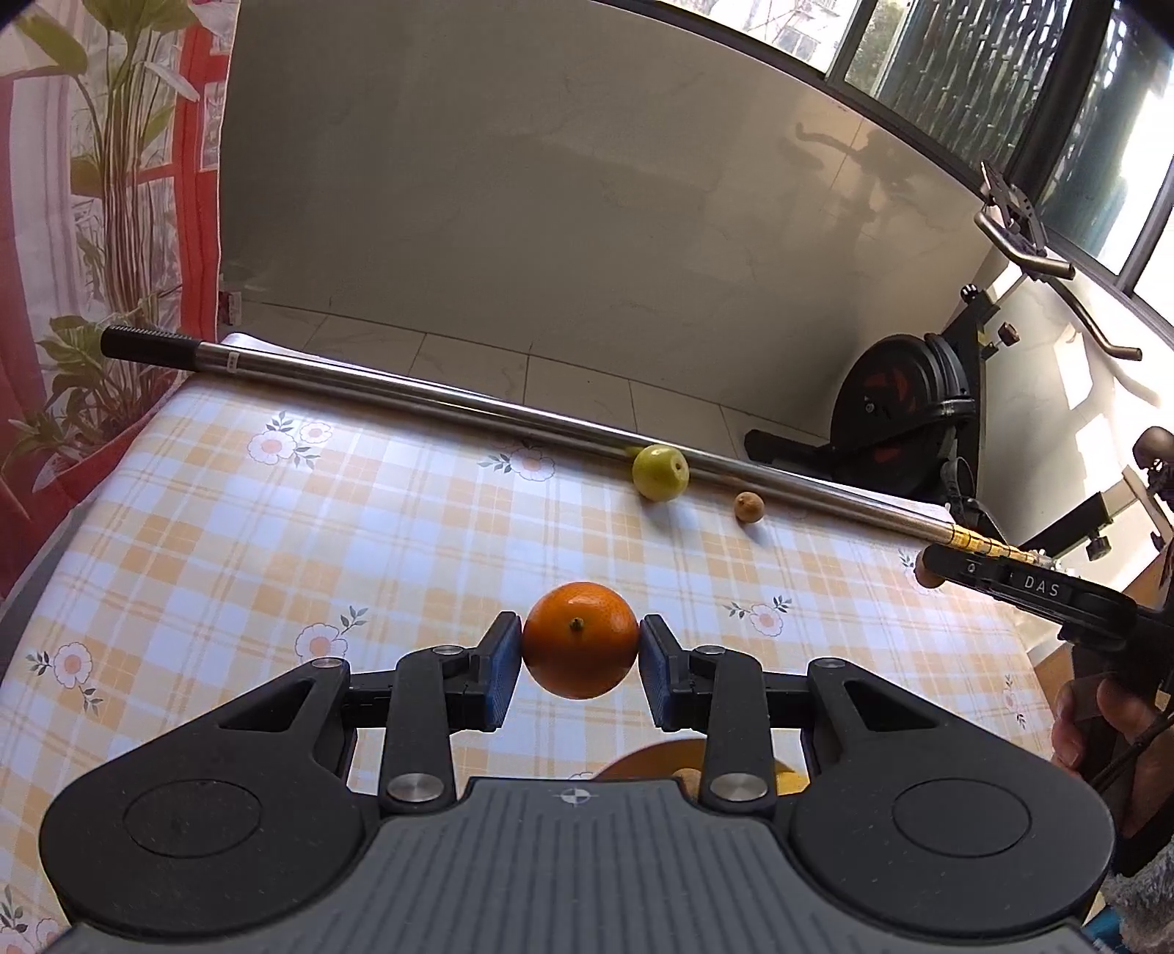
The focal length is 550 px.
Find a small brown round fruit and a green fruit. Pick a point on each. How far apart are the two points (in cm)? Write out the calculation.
Small brown round fruit: at (748, 505), depth ≈ 47.2 cm
Green fruit: at (658, 468), depth ≈ 44.3 cm
Difference in the image plane ≈ 9.1 cm
Depth difference = 47.2 − 44.3 = 2.9 cm
Straight-line distance = √(difference in the image plane² + depth difference²) = √(9.1² + 2.9²) = 9.6 cm
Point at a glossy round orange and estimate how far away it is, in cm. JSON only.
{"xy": [580, 634], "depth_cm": 12.9}
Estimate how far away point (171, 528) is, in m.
0.30
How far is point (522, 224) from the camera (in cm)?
124.9
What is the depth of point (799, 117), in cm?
102.1
